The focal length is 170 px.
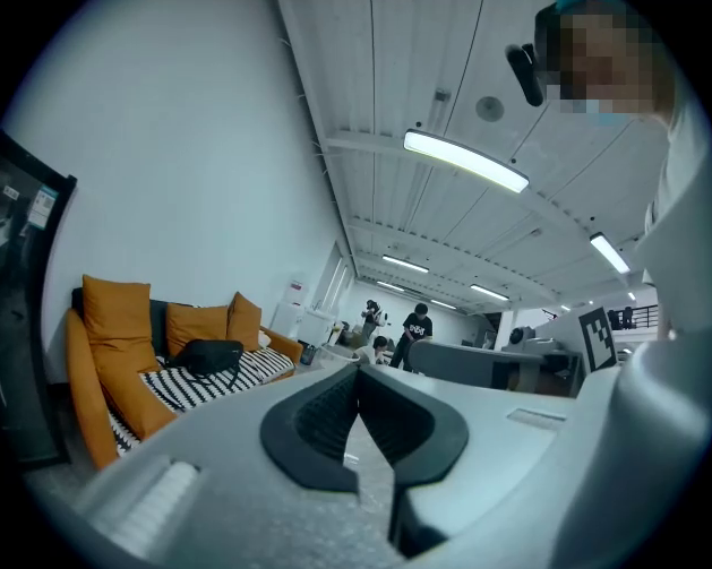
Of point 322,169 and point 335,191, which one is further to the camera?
point 335,191

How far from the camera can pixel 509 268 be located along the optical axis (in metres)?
2.961

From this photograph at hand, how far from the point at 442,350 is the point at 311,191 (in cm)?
252.7

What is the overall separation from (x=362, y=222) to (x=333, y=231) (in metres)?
0.650

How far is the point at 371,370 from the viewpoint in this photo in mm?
97

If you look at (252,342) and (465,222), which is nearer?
(252,342)

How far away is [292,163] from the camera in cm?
156.2

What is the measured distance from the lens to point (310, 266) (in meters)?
2.891

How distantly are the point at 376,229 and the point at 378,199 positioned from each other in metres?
0.815

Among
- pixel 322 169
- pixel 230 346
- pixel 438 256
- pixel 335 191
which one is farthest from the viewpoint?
pixel 438 256

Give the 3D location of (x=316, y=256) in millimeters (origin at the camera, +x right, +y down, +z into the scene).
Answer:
(-709, -507, 2990)

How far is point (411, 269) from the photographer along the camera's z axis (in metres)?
4.844

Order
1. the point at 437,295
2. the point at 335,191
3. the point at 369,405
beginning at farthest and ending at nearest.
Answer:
the point at 437,295, the point at 335,191, the point at 369,405

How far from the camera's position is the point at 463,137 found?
117.3 cm

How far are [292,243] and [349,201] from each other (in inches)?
58.89

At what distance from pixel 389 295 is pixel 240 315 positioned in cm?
480.8

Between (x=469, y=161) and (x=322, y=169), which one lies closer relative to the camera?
(x=469, y=161)

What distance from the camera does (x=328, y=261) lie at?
3.981 m

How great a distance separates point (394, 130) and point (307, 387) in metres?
2.191

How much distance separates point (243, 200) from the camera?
119.2 centimetres

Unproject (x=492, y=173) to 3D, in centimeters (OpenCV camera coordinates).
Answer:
(120.4, -97.7, 110.0)

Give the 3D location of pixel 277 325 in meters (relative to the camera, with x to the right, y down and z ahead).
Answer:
(-1.049, 0.550, 2.153)

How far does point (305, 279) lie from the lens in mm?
2310
